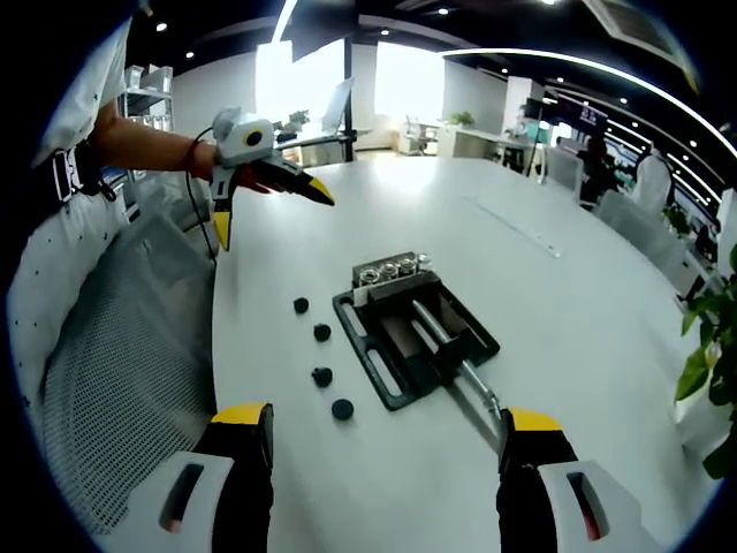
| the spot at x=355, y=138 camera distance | 91.4 centimeters |
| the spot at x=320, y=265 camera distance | 34.5 centimeters |
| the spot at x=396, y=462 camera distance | 16.3 centimeters |
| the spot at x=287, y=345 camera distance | 24.4 centimeters |
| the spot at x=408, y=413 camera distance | 19.6 centimeters |
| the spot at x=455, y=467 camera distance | 15.8 centimeters |
